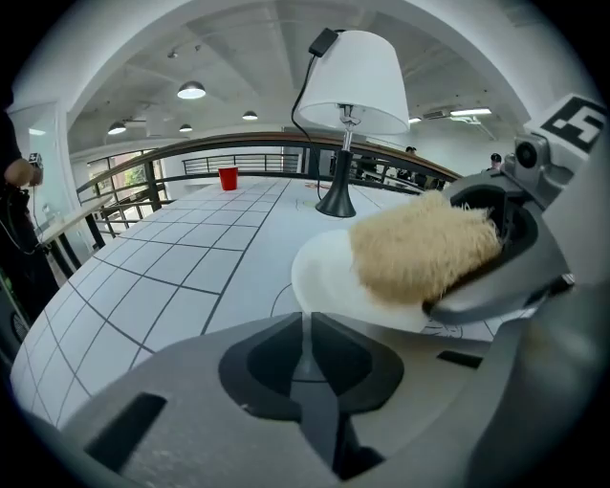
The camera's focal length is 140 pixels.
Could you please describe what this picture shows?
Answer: A wide-angle view from a gripper shows another gripper holding a fuzzy beige object over a white plate on a table marked with a grid of dark lines, with a lamp and a red cup farther back in a bright indoor space.
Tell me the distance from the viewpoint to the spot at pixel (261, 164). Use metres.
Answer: 5.2m
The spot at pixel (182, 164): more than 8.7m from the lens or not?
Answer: No
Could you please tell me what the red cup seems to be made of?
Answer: It seems to be made of plastic.
